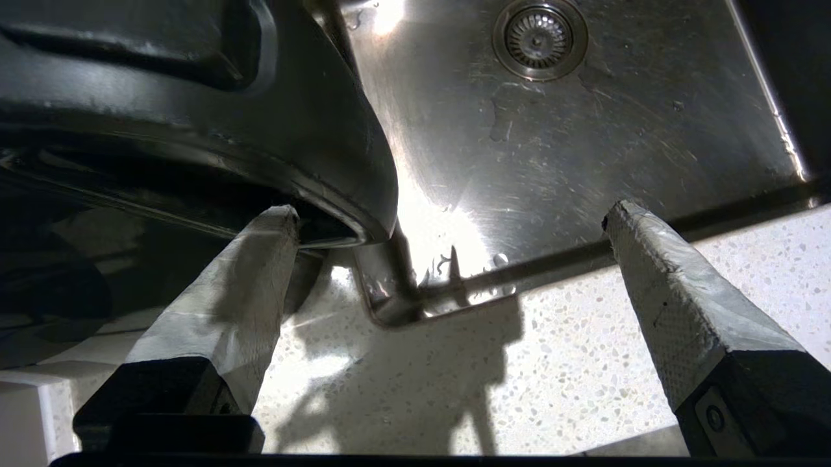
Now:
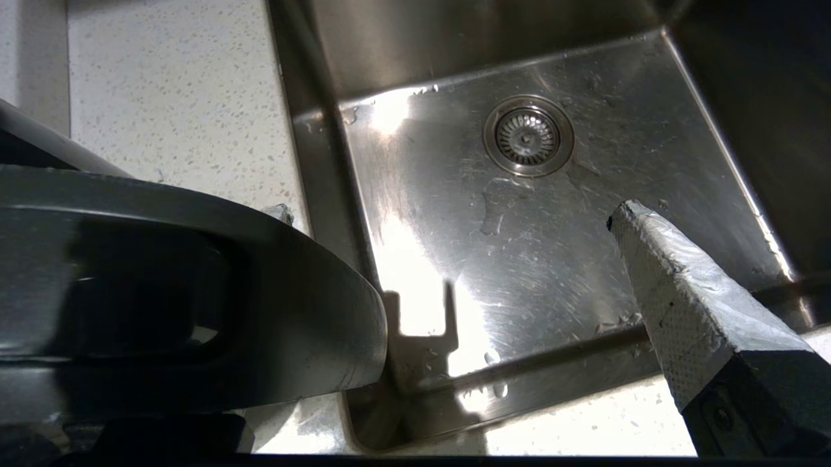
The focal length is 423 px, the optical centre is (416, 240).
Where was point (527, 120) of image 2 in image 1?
[539, 21]
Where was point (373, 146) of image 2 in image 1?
[378, 52]
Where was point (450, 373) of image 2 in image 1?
[461, 275]
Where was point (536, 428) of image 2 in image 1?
[544, 300]
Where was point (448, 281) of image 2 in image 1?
[457, 188]
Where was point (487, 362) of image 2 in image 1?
[496, 264]
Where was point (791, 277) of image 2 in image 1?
[803, 177]
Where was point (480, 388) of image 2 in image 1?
[490, 288]
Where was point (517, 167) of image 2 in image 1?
[527, 71]
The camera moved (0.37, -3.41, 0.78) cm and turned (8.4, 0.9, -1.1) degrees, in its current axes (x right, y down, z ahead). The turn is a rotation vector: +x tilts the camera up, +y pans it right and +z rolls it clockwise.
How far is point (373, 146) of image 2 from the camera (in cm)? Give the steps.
Match in image 1: (378, 52)
Lens distortion: small
With the camera's turn undone = (378, 52) rotated by (-8.4, -0.9, 1.1) degrees = (376, 121)
Parallax in y = 121 - 146 = -25 px
Pixels from centre = 121 - 240 = -119 px
Depth = (focal length · move down - pixels from centre · move ahead) / parallax = (423 · (-3.41) - (-119) · 0.78) / (-25) = (-1442.43 - (-92.82)) / (-25) = -1349.61 / (-25) = 54.0 cm
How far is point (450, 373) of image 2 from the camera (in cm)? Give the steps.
Match in image 1: (461, 275)
Lens distortion: small
With the camera's turn undone = (461, 275) rotated by (-8.4, -0.9, 1.1) degrees = (454, 339)
Parallax in y = 339 - 373 = -34 px
Pixels from centre = 339 - 240 = 99 px
Depth = (focal length · move down - pixels from centre · move ahead) / parallax = (423 · (-3.41) - 99 · 0.78) / (-34) = (-1442.43 - 77.22) / (-34) = -1519.65 / (-34) = 44.7 cm
